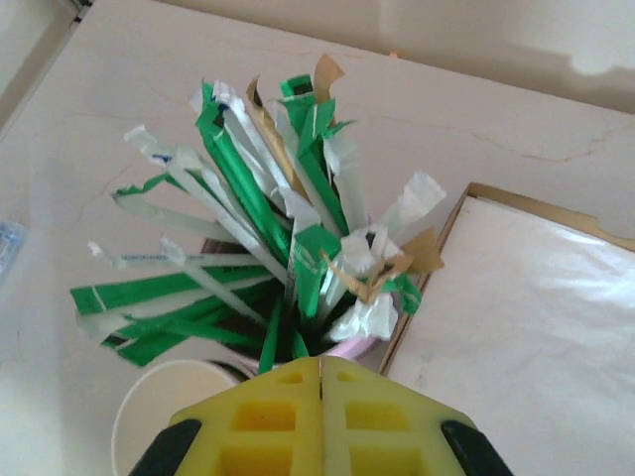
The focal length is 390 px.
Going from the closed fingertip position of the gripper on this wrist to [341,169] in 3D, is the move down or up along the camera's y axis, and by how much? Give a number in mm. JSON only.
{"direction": "up", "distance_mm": 62}

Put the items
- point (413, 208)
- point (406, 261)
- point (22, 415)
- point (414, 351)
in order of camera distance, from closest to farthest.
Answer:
1. point (406, 261)
2. point (413, 208)
3. point (414, 351)
4. point (22, 415)

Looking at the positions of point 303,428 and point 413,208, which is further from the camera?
point 413,208

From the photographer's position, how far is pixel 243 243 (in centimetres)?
21.2

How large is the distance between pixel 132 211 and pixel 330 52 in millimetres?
336

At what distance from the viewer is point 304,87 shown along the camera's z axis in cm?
17.1

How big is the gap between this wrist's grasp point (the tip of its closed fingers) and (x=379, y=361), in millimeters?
241

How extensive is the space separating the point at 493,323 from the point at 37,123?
0.578 m

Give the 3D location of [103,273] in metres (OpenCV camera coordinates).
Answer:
(-0.227, 0.038, 0.414)

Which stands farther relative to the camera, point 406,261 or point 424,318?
point 424,318

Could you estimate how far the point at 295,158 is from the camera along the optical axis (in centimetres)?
16.0

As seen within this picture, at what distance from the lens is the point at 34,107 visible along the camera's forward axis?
0.510m

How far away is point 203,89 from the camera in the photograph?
16.7cm

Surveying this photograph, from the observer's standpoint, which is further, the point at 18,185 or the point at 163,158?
the point at 18,185

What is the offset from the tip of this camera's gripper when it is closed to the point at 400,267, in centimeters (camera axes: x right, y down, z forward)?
(2.5, -2.4, 2.9)

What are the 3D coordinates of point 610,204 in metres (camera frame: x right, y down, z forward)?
(0.247, -0.028, 0.323)

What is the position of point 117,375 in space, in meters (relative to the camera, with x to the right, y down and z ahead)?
(-0.193, 0.134, 0.377)

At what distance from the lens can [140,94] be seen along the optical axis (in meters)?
0.474

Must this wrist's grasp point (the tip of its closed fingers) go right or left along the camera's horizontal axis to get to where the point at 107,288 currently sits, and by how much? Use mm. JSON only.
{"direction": "left", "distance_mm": 93}

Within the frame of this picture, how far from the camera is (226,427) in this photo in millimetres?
62

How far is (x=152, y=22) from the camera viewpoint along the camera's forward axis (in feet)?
1.660

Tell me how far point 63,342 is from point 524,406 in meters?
0.430

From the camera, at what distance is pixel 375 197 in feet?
1.217

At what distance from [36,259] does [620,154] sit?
1.964 feet

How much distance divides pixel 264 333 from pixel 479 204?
8.18 inches

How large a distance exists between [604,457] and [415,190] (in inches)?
9.84

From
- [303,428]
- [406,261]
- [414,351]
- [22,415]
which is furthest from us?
[22,415]
